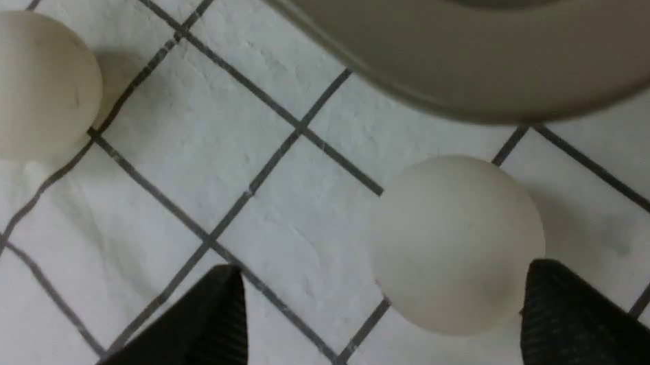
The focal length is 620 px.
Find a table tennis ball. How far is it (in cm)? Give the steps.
Pixel: (17, 77)
Endpoints: (18, 12), (18, 159)
Apparent span = 159 − 12 = 147 px
Real span ≈ 3.8 cm
Depth = focal length × real span ÷ apparent span = 620 × 3.8 ÷ 147 = 16.0 cm
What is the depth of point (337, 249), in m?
0.166
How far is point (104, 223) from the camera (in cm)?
17.6
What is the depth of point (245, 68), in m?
0.181
